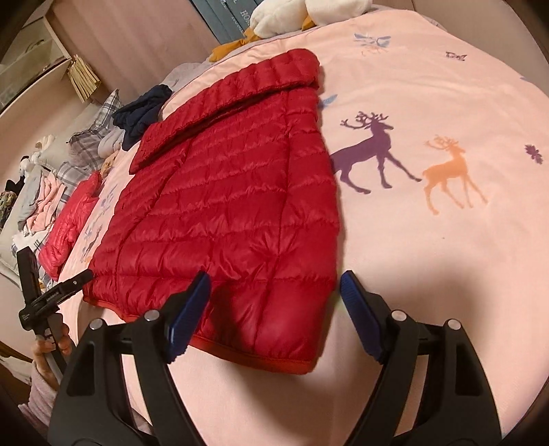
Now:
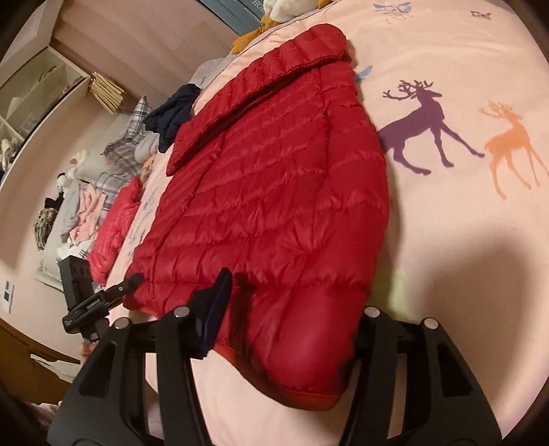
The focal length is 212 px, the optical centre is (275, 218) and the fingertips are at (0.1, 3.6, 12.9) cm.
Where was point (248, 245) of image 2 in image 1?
[209, 242]
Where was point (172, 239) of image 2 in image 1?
[137, 234]
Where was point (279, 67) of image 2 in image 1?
[252, 85]
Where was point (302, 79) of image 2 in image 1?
[270, 99]
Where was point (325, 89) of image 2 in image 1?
[290, 112]
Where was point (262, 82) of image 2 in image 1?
[234, 96]
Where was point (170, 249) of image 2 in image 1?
[134, 244]
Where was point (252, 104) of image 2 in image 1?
[221, 115]
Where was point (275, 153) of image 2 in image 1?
[238, 166]
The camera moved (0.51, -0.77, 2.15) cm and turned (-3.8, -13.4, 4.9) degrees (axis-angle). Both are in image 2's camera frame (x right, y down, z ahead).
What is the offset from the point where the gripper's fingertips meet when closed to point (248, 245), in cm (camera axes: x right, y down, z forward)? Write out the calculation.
In image 1: (209, 242)
Lens distortion: too large to triangulate
Depth by eye ≈ 13.2 cm
Right of the camera = (x - centre x) × depth / focal length = (248 - 275) × 13.2 / 212 = -1.7 cm
Down from the camera = (y - centre y) × depth / focal length = (245 - 218) × 13.2 / 212 = 1.7 cm
Offset = (right, down, depth) - fingertips = (-1.7, 1.7, 13.2) - (0.1, 3.6, 12.9) = (-1.8, -1.9, 0.3) cm
Between the fingers? no
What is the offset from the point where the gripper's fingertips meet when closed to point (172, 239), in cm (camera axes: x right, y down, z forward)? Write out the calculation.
In image 1: (137, 234)
Lens distortion: too large to triangulate
Depth by eye ≈ 19.1 cm
Right of the camera ≈ -10.1 cm
Down from the camera ≈ 2.1 cm
Offset = (right, down, depth) - fingertips = (-10.1, 2.1, 19.1) - (0.1, 3.6, 12.9) = (-10.2, -1.5, 6.2) cm
Between the fingers? no
